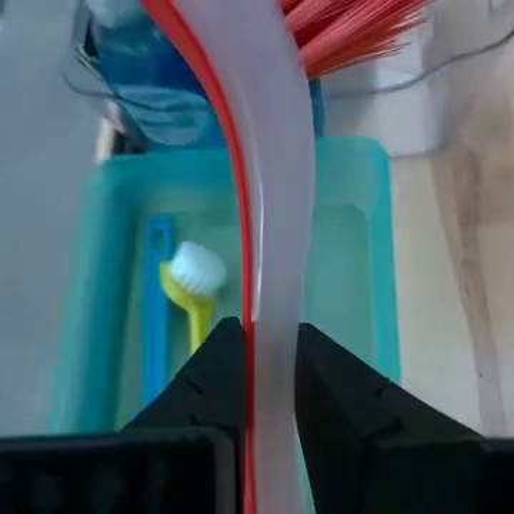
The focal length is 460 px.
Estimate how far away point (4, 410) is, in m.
0.359
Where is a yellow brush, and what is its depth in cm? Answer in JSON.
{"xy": [192, 276], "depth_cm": 31.5}
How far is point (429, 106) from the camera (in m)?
0.350
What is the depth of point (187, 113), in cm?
29.6
